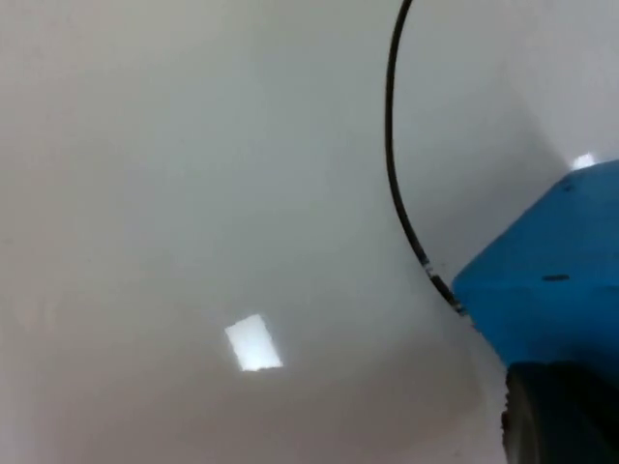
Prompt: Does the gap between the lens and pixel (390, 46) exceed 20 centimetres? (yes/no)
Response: No.

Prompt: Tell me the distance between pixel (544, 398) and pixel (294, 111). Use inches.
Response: Approximately 3 inches.

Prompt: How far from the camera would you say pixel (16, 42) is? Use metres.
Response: Approximately 0.11 metres.

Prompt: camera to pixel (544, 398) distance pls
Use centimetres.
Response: Approximately 10 centimetres.

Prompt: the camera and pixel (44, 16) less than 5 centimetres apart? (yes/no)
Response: No.

